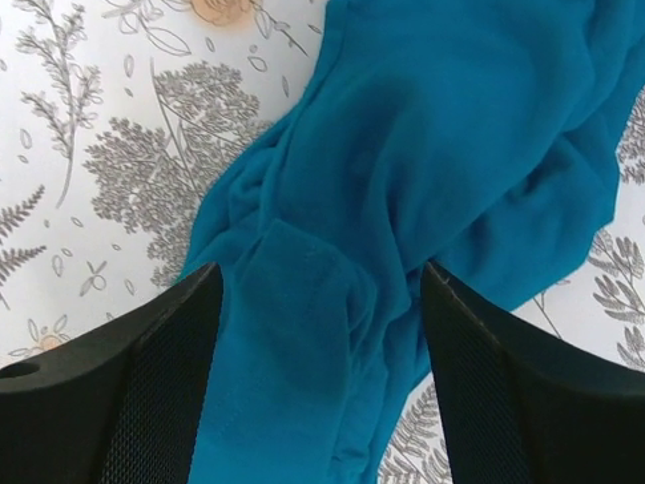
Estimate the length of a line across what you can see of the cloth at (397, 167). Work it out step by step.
Actual span ~ 12.1 cm
Edge pixels: (291, 112), (580, 262)
Apparent span = sqrt((580 - 291)**2 + (262 - 112)**2) = 326 px
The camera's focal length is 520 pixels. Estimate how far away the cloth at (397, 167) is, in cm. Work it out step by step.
Depth = focal length * actual span / apparent span = 520 * 12.1 / 326 = 19.3 cm
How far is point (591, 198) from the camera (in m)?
0.182
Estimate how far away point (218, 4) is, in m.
0.220
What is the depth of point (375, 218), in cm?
17.8
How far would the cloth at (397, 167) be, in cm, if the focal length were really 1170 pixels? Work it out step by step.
Depth = focal length * actual span / apparent span = 1170 * 12.1 / 326 = 43.4 cm
